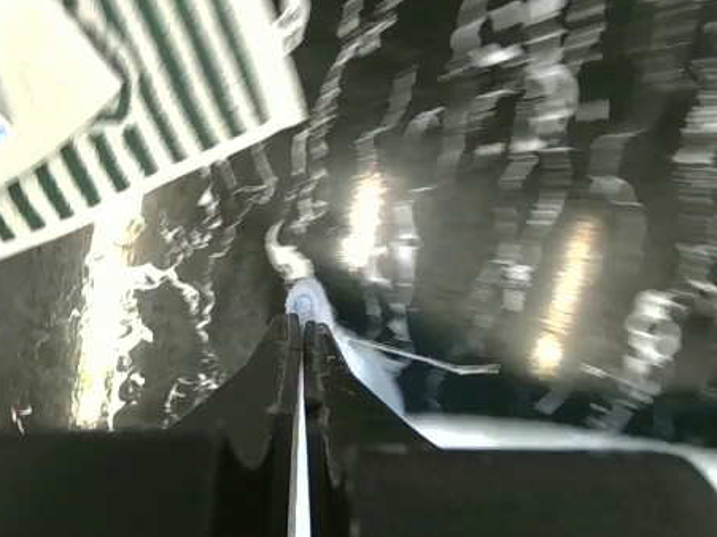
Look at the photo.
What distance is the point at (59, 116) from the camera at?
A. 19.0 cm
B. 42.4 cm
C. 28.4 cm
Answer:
C
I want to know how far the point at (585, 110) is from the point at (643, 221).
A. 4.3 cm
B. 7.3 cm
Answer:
B
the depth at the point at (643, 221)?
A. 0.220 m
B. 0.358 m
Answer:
B
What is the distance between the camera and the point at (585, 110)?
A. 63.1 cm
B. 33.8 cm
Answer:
B
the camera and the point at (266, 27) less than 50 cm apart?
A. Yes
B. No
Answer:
A
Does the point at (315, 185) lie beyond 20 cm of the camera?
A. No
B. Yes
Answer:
B
